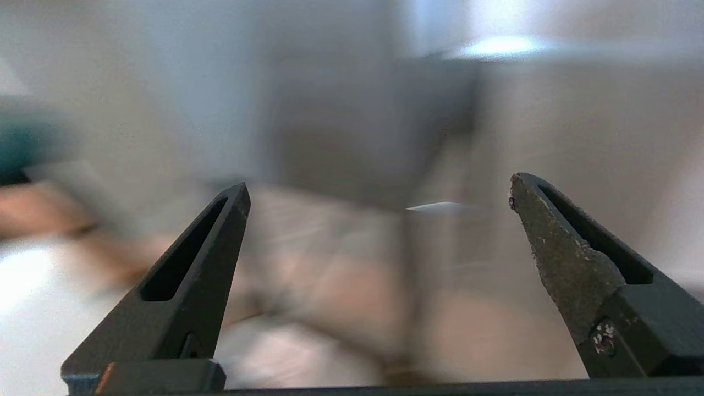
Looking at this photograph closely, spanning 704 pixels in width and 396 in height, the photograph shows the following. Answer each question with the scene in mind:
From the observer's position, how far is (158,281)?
0.081m
